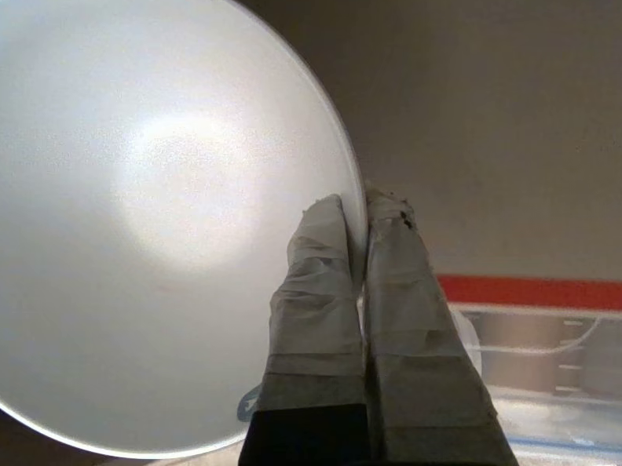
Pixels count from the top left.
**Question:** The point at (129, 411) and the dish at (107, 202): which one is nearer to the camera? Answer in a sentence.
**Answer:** The point at (129, 411) is closest.

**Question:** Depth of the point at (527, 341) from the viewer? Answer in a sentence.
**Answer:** The point at (527, 341) sits about 34.2 centimetres away.

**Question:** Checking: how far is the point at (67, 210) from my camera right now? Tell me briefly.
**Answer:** 15.7 centimetres, roughly.

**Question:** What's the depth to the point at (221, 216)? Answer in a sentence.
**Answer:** It's about 16.3 centimetres away.

